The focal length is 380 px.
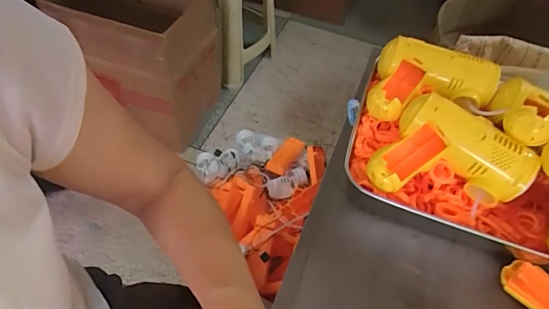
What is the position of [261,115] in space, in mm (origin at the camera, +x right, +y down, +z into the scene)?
(-50, -154, 1526)

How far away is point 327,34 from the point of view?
1761mm

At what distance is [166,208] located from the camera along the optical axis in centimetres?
33.1

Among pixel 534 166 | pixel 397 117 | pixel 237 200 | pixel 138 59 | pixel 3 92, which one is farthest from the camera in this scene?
pixel 138 59

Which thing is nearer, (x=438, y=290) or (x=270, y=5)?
(x=438, y=290)

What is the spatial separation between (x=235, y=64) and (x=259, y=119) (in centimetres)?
23.1

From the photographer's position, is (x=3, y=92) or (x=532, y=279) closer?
(x=3, y=92)

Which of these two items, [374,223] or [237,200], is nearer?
[374,223]

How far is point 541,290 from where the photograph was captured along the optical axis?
36.6cm

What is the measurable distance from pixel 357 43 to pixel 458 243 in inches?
57.45

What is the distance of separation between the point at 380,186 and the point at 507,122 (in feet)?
0.47

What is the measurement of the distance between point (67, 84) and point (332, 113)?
4.308 ft

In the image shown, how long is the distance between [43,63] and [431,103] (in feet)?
1.10

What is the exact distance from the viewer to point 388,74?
45.1cm

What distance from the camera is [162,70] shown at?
1086mm

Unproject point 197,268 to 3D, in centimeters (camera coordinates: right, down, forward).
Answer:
(-5.9, 8.7, 29.4)

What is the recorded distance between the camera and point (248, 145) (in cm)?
70.5

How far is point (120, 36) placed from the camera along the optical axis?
100.3cm

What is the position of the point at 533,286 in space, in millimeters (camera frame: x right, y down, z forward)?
(249, 127, 369)

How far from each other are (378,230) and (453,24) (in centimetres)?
120.4

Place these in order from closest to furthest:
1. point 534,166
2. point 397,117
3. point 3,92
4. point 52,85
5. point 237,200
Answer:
point 3,92
point 52,85
point 534,166
point 397,117
point 237,200

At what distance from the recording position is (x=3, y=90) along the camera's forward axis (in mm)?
192

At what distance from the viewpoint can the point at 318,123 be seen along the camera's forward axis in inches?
58.55
